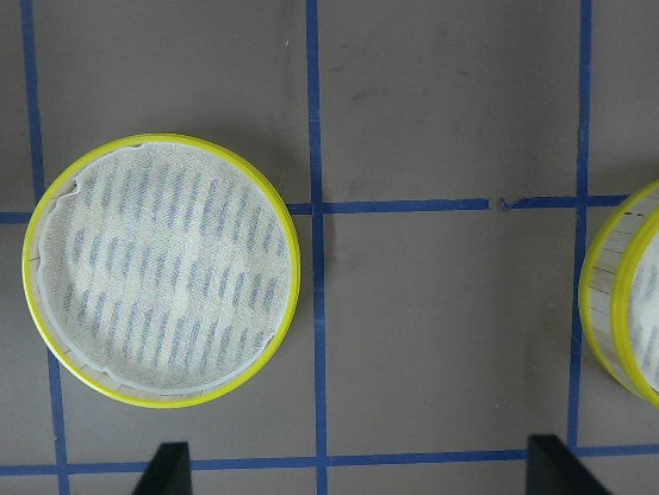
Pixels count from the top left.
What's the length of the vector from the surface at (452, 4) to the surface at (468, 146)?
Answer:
12.2 centimeters
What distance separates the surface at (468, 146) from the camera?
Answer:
49.0 centimeters
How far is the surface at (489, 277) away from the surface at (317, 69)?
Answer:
24.1 centimeters
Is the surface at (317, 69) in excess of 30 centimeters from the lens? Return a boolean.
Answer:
true
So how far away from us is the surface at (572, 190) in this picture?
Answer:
50.0 centimeters
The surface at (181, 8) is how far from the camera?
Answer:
46.5 centimeters
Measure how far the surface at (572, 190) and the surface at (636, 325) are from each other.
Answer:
13.2 centimeters
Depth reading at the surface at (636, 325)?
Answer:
49.2 centimeters
